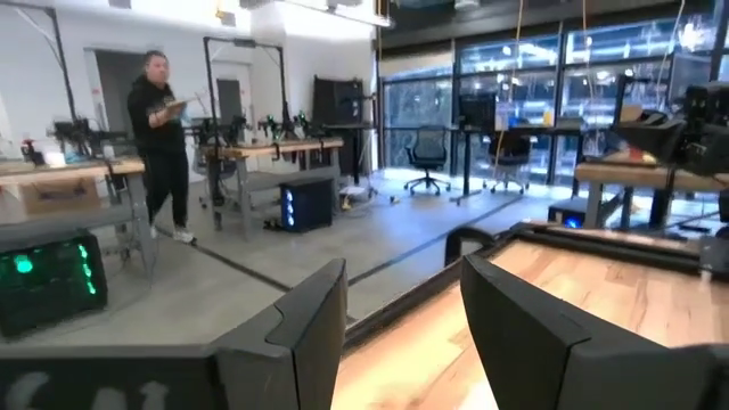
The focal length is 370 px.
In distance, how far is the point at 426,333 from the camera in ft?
1.525

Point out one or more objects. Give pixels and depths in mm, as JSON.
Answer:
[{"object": "benches", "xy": [123, 166], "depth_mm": 2388}]

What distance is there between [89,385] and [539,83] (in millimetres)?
5241

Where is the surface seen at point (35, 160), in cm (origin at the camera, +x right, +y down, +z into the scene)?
(-207.4, -30.4, 227.7)

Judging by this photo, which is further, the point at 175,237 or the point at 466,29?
the point at 466,29

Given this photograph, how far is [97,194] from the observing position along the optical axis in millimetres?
3310

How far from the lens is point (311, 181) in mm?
3511

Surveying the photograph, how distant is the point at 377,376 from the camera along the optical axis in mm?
388

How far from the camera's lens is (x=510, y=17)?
4.666 m

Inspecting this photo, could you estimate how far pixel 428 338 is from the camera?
1.489 ft

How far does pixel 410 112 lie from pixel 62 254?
4643mm

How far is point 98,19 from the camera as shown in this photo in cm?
466.3

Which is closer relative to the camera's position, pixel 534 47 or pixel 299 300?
pixel 299 300

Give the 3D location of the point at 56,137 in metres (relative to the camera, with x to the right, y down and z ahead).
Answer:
(-2.165, -0.496, 2.532)

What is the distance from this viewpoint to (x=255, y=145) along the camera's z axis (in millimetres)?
3379

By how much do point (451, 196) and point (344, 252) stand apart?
2341mm

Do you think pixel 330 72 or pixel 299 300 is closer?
pixel 299 300

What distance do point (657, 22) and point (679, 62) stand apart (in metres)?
1.445
